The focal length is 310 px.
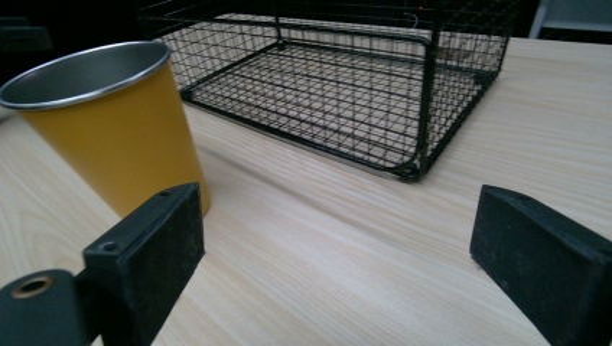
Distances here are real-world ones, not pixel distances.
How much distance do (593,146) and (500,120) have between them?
2.69 inches

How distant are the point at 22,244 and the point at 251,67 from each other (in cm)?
32.5

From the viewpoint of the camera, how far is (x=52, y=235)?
0.236m

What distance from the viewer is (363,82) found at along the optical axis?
36.4 cm

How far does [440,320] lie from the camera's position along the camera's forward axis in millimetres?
158

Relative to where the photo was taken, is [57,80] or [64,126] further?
[57,80]

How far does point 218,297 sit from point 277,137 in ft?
0.531

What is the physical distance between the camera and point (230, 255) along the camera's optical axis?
0.664 feet

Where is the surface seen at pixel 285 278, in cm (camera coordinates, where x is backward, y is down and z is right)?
(-18.5, 6.3, -1.2)

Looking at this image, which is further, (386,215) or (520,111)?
(520,111)

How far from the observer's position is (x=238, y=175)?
0.264 m

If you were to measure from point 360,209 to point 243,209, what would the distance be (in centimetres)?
8.5

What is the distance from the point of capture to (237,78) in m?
0.421

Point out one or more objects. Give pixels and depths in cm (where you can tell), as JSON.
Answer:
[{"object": "cup", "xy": [108, 114], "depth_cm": 14.9}, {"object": "basket", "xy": [339, 80]}]

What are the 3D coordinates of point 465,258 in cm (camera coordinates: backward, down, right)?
(-18.2, 5.0, 9.3)

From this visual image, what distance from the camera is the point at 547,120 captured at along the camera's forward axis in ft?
0.902

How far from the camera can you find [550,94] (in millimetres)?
306
